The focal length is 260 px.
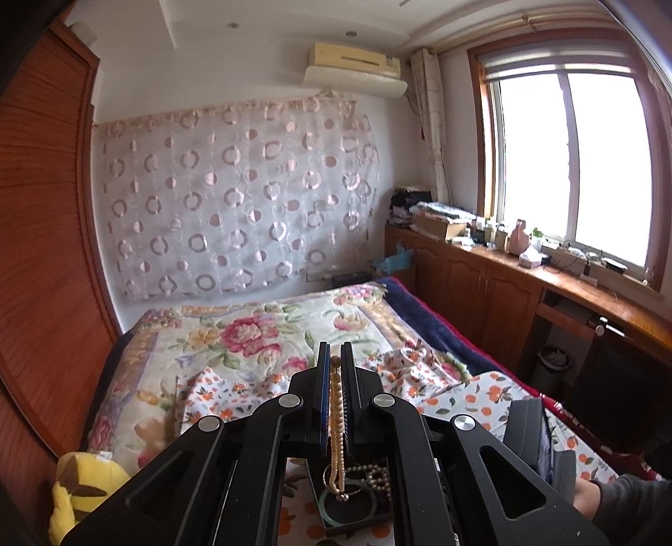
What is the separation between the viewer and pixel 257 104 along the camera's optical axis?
154.4 centimetres

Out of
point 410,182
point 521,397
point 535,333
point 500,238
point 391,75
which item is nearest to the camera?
point 521,397

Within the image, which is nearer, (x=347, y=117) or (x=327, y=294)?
(x=327, y=294)

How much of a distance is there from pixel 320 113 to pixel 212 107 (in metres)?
0.852

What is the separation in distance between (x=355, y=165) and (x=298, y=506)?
2177mm

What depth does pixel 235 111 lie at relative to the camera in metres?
1.508

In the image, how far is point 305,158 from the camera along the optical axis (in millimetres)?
1831

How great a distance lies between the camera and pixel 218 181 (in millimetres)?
1662

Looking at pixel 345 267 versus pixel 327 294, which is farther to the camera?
pixel 345 267

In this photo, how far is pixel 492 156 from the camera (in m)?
1.561

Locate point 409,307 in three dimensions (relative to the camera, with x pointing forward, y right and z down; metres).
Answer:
(1.281, 0.378, 0.111)

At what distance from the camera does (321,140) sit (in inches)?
71.65

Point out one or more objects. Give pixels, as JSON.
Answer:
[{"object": "wardrobe", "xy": [41, 252]}, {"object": "window", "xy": [567, 168]}]

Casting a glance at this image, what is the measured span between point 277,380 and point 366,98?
7.375ft

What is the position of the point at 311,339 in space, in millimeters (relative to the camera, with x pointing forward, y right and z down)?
(1061, -101, 224)

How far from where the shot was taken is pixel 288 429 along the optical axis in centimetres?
6.8

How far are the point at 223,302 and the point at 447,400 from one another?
1947mm

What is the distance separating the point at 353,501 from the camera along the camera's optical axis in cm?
23.7
